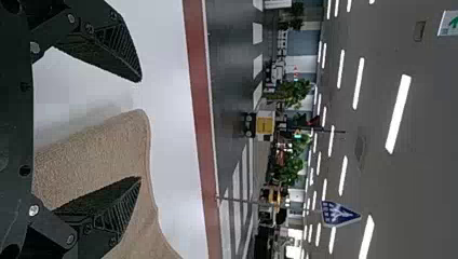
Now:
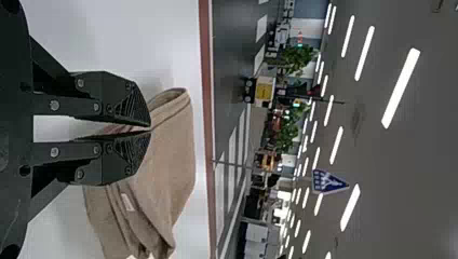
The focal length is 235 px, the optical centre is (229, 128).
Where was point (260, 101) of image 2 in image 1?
[262, 135]
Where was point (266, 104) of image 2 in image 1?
[267, 137]
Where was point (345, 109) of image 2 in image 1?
[347, 138]
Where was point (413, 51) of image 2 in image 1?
[404, 77]
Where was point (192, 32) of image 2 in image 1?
[180, 58]
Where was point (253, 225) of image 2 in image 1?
out of view
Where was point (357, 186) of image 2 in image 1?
[369, 218]
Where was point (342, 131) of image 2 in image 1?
[347, 160]
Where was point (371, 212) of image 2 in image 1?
[389, 245]
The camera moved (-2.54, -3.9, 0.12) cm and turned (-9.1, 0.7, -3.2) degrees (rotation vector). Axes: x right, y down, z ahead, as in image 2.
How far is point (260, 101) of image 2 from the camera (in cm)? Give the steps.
Match in image 1: (262, 135)
Lens distortion: small
Corrected for the turn = (262, 135) rotated by (9.1, -0.7, 3.2) degrees = (260, 99)
Shift in y = 99 - 101 = -2 px, too small to triangulate
Depth by eye ≈ 552.9 cm
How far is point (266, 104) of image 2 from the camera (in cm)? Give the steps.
Match in image 1: (267, 137)
Lens distortion: small
Corrected for the turn = (267, 137) rotated by (9.1, -0.7, 3.2) degrees = (265, 102)
Shift in y = 102 - 104 = -2 px, too small to triangulate
Depth by eye ≈ 552.0 cm
